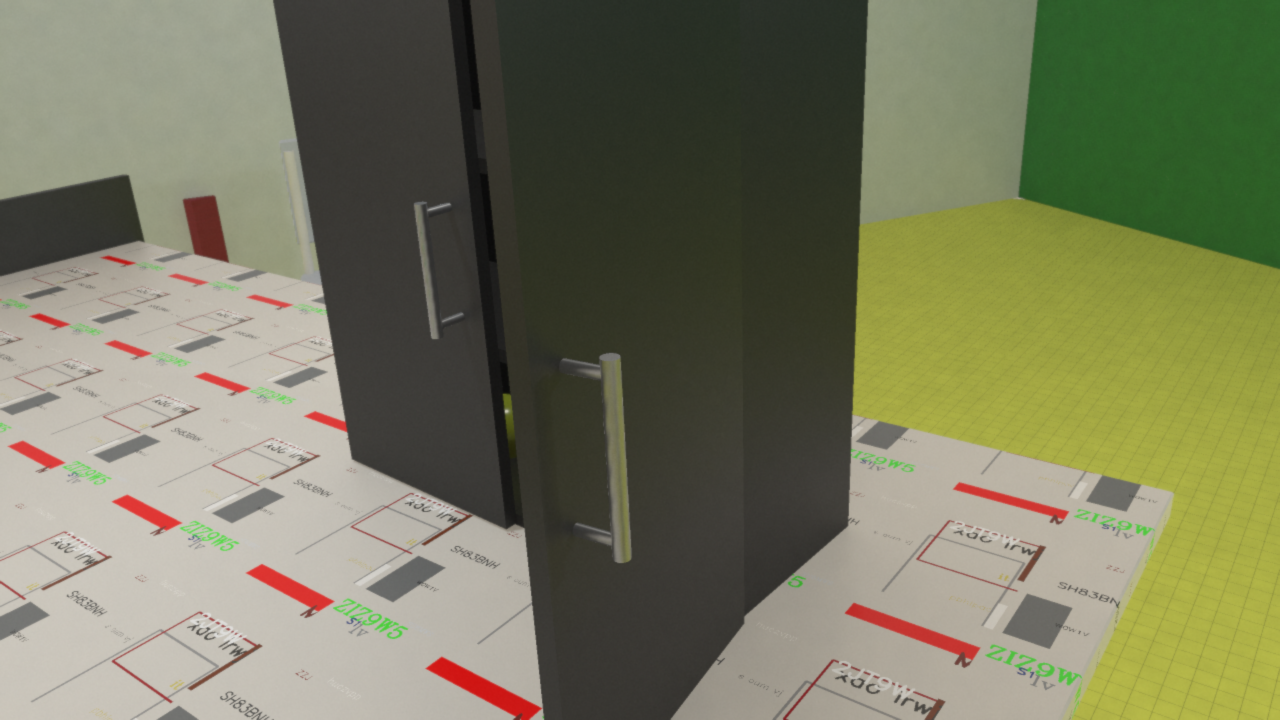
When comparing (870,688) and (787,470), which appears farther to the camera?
(787,470)

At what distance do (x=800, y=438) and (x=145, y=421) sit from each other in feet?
2.81

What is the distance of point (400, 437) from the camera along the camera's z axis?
1.06m

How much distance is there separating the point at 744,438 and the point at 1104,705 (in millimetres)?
1433

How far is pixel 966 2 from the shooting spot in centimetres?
477.9

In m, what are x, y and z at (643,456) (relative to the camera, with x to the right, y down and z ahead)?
(0.002, 0.060, 0.640)

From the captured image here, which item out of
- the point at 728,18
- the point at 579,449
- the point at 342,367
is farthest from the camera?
the point at 342,367

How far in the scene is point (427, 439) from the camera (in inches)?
40.59

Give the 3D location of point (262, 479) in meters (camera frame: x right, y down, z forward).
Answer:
(-0.413, 0.131, 1.116)

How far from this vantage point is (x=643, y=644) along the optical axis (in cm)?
68.2

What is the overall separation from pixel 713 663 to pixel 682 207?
0.37 meters

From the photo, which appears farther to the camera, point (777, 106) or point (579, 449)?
point (777, 106)

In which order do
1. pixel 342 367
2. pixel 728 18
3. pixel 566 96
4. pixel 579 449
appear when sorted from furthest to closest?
pixel 342 367 > pixel 728 18 > pixel 579 449 > pixel 566 96

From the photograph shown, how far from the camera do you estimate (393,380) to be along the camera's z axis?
3.401 feet

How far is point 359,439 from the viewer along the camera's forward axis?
1.12 meters

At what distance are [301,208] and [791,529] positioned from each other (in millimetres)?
2402

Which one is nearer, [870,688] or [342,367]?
[870,688]

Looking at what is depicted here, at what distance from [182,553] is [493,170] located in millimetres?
681

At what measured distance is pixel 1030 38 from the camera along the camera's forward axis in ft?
16.39

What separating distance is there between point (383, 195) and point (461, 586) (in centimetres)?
36.5

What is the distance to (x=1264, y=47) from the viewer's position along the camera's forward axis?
3947 millimetres

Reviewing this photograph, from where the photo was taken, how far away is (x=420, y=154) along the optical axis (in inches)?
35.09

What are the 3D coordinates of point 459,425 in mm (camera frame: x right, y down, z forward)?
(-174, 63, 987)
